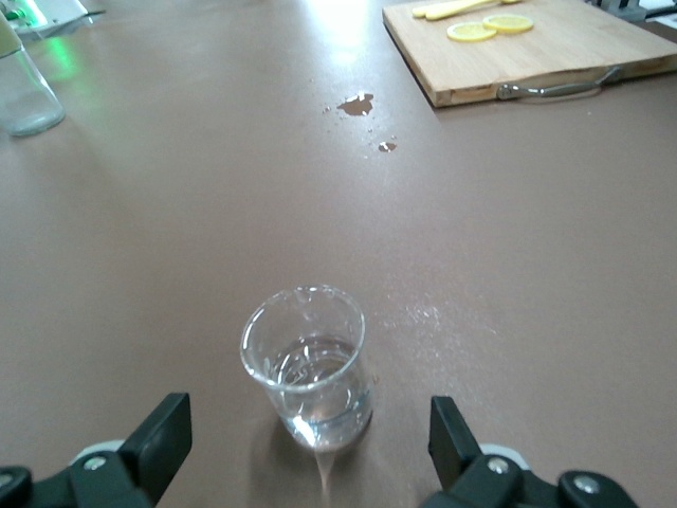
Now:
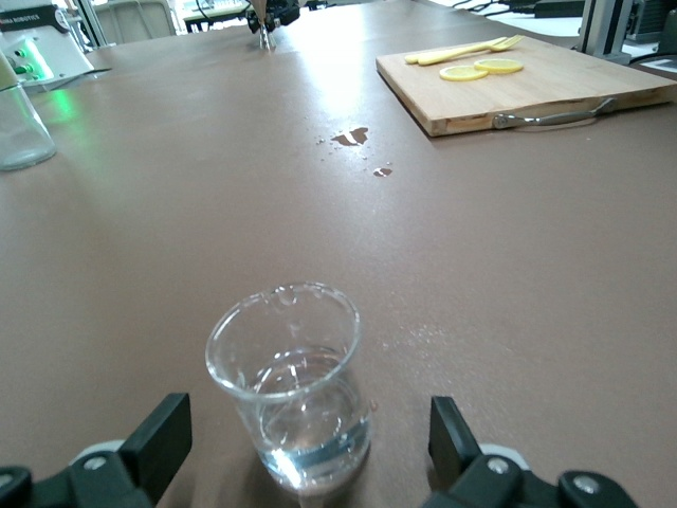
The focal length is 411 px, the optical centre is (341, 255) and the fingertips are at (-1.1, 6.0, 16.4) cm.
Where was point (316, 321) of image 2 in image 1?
[327, 314]
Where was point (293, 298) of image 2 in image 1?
[308, 298]
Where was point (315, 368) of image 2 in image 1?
[326, 348]
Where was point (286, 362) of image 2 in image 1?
[301, 343]
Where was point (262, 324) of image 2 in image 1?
[283, 316]
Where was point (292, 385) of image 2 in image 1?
[306, 366]
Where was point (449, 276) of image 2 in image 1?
[445, 260]
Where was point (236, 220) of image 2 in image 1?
[248, 197]
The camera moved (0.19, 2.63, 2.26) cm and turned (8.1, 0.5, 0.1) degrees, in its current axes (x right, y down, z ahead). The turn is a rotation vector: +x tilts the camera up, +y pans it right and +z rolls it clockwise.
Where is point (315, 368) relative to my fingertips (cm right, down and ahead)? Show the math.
Same point in image 1: (326, 348)
Lens distortion: small
Corrected for the turn = (326, 348) rotated by (-8.1, -0.5, -0.1) degrees = (322, 412)
Parallax in y = 412 − 368 = 44 px
Pixels from centre = 412 − 255 = 157 px
Depth = (focal length × move down − pixels from centre × move ahead) / parallax = (411 × 2.63 − 157 × 2.26) / 44 = (1080.93 − 354.82) / 44 = 726.11 / 44 = 16.5 cm
Right of the camera = (x − centre x) × depth / focal length = (315 − 341) × 16.5 / 411 = -1.0 cm
Down from the camera = (y − centre y) × depth / focal length = (368 − 255) × 16.5 / 411 = 4.5 cm
Offset = (right, down, depth) − fingertips = (-1.0, 4.5, 16.5) − (-1.1, 6.0, 16.4) = (0.1, -1.5, 0.1) cm
Between the fingers? maybe
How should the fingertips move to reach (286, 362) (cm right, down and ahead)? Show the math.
Same point in image 1: (301, 343)
Lens distortion: small
Corrected for the turn = (301, 343) rotated by (-8.1, -0.5, -0.1) degrees = (296, 406)
Parallax in y = 406 − 362 = 44 px
Pixels from centre = 406 − 255 = 151 px
Depth = (focal length × move down − pixels from centre × move ahead) / parallax = (411 × 2.63 − 151 × 2.26) / 44 = (1080.93 − 341.26) / 44 = 739.67 / 44 = 16.8 cm
Right of the camera = (x − centre x) × depth / focal length = (286 − 341) × 16.8 / 411 = -2.2 cm
Down from the camera = (y − centre y) × depth / focal length = (362 − 255) × 16.8 / 411 = 4.4 cm
Offset = (right, down, depth) − fingertips = (-2.2, 4.4, 16.8) − (-1.1, 6.0, 16.4) = (-1.1, -1.6, 0.4) cm
Between the fingers? maybe
